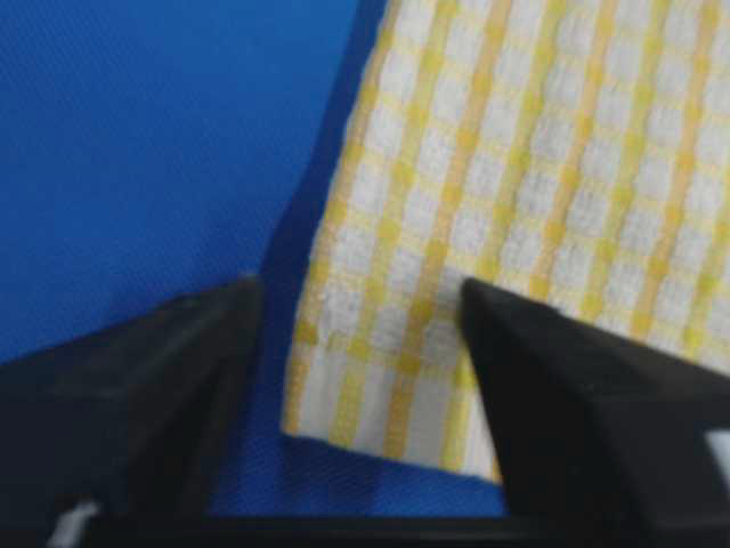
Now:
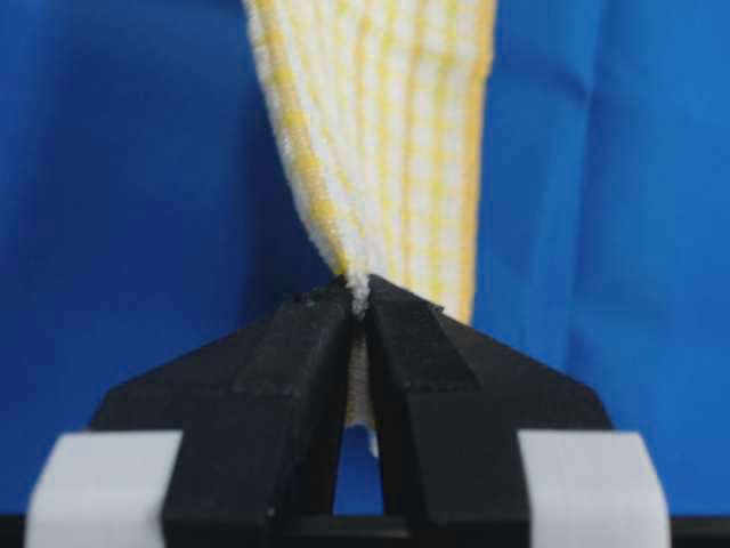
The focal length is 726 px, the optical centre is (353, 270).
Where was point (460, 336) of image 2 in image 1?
on the gripper
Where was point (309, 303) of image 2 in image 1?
on the gripper
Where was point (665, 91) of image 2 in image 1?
out of view
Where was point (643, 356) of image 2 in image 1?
out of view
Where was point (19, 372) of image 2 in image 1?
[34, 242]
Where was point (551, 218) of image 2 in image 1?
out of view
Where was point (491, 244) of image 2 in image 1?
out of view
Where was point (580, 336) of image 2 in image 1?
out of view
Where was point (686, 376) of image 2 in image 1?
out of view
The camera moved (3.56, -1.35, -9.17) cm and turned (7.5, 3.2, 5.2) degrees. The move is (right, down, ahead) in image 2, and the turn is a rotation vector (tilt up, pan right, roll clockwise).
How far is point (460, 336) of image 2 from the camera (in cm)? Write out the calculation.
In image 1: it moves with the camera, so can't triangulate
Depth ≈ 10.3 cm
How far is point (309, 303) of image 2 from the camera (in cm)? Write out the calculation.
In image 1: it moves with the camera, so can't triangulate
Depth ≈ 12.3 cm
